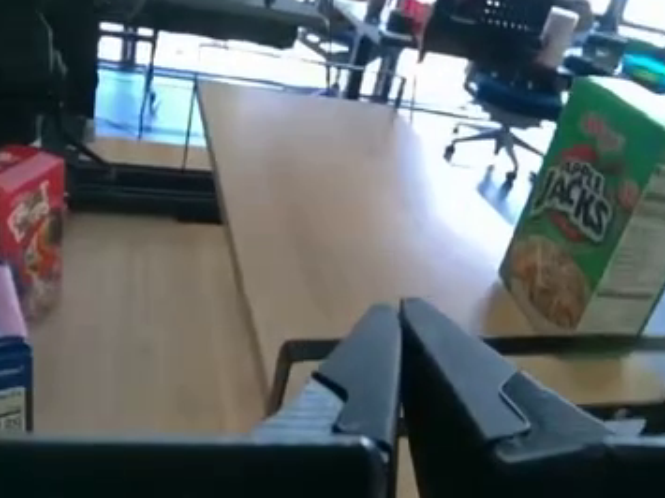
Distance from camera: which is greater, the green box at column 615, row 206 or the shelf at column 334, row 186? the shelf
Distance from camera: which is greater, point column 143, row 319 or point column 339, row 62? point column 339, row 62
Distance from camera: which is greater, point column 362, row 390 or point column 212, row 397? point column 212, row 397
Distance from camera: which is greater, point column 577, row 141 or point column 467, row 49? point column 467, row 49
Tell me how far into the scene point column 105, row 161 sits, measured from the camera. 24.9 in
